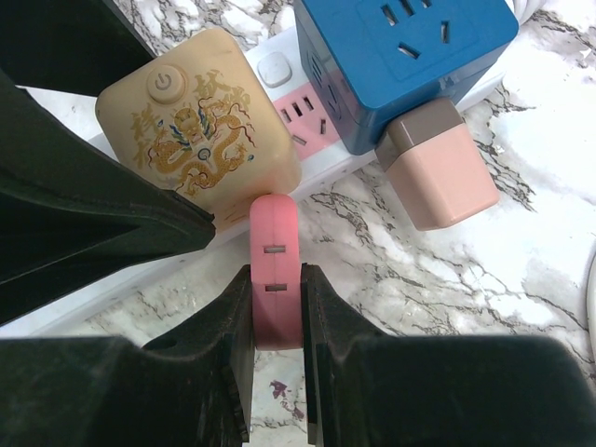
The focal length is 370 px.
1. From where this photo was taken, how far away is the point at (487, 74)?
That's 18.3 cm.
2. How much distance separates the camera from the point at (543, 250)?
19.6 cm, roughly.
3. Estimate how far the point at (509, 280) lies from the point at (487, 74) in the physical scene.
About 10.9 cm apart.
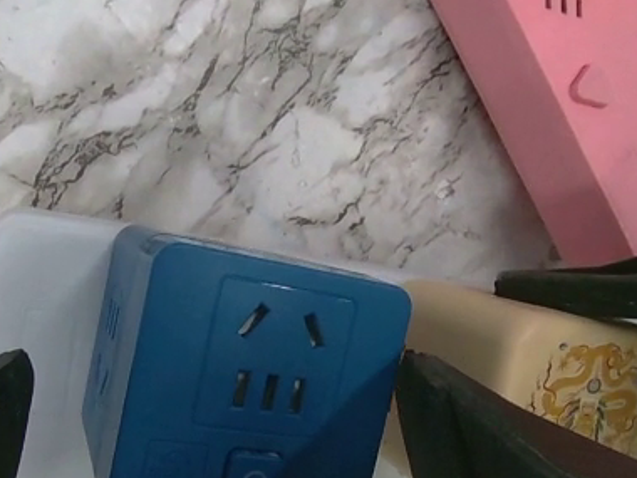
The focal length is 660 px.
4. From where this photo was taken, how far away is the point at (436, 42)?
That's 25.2 cm.
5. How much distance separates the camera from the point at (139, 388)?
11.9 cm, roughly.
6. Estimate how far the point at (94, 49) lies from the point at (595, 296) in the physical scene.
About 16.1 cm apart.
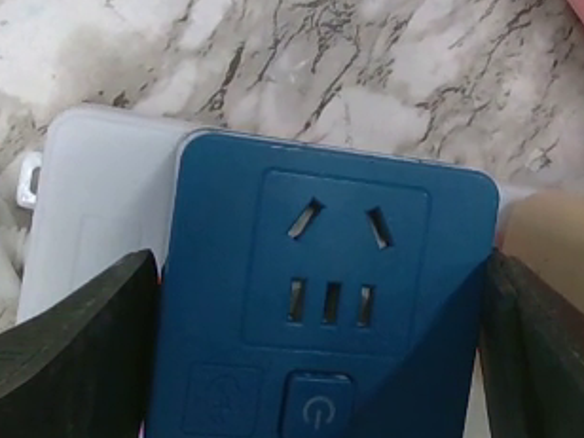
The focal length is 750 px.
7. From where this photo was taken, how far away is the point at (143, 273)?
That's 13.6 cm.
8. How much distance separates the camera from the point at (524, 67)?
22.4 cm, roughly.
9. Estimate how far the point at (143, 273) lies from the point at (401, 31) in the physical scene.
About 12.0 cm apart.
